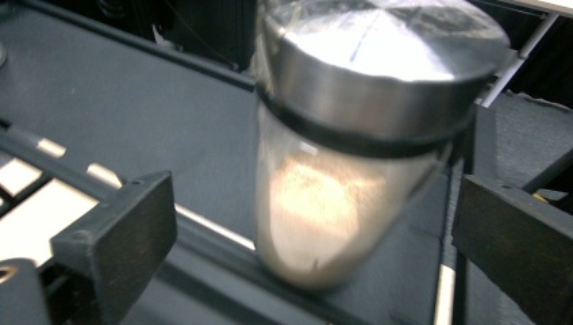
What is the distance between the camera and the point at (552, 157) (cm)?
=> 163.8 cm
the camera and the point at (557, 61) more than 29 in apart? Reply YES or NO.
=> YES
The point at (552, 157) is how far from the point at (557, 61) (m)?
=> 0.634 m
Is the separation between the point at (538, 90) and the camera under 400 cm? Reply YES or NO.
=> YES
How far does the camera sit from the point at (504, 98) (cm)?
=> 198.2 cm
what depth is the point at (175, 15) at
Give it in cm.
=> 170.6 cm
